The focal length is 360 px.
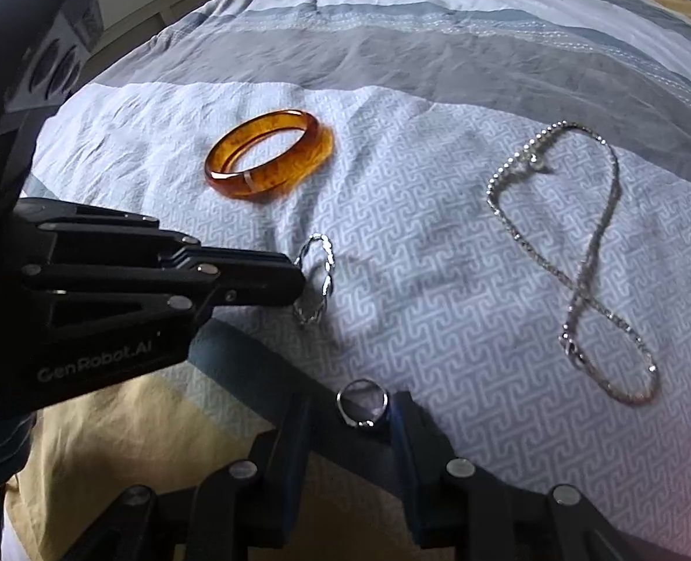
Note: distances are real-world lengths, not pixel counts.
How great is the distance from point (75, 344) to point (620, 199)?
0.701ft

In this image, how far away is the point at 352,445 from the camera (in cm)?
10.9

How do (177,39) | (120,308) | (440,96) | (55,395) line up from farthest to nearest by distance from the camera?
(177,39), (440,96), (120,308), (55,395)

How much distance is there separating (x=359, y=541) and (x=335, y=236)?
0.118m

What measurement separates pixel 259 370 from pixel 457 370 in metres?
0.073

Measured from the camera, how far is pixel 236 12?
526mm

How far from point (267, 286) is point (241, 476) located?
75 mm

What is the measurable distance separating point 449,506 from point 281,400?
75 millimetres

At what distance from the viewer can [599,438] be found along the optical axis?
86mm

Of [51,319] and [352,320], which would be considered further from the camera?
[352,320]

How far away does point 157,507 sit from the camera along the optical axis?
2.38 inches

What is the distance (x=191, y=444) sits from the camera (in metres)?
0.121

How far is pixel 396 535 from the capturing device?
0.088 metres

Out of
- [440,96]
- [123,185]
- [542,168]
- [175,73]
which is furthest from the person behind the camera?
[175,73]

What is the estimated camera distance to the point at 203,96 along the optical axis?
287 mm

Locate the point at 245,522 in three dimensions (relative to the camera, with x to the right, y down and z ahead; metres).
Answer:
(-0.022, 0.050, 0.060)

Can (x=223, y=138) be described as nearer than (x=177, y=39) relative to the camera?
Yes

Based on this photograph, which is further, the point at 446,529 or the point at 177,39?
the point at 177,39

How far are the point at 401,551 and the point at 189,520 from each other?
2.54 inches

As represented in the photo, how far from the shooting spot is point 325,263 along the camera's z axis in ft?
0.483

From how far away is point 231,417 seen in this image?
0.405 feet

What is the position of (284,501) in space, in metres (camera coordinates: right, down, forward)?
(-0.014, 0.049, 0.067)

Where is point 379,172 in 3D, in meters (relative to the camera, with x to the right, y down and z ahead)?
(0.016, -0.052, 0.167)
